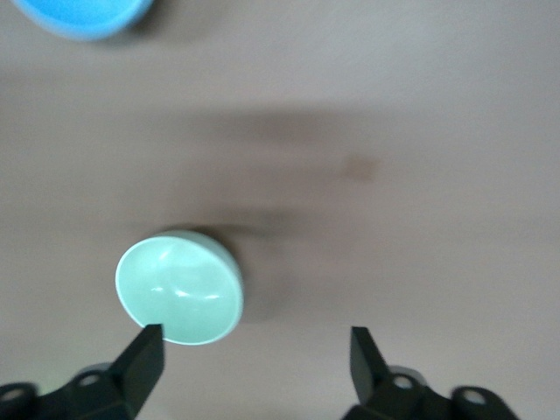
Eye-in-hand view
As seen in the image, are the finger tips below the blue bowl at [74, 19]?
yes
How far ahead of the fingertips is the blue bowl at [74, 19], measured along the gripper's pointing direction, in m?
0.146
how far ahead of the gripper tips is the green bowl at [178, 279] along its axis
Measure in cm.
21.8
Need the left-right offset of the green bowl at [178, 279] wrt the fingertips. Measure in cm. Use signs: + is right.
-10.6
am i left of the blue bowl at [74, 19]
no
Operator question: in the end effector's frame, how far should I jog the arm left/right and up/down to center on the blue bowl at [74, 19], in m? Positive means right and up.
-0.163, 0.207
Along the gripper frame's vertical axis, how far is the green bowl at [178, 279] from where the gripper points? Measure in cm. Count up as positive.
-4.3
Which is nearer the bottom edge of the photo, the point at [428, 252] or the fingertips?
the fingertips
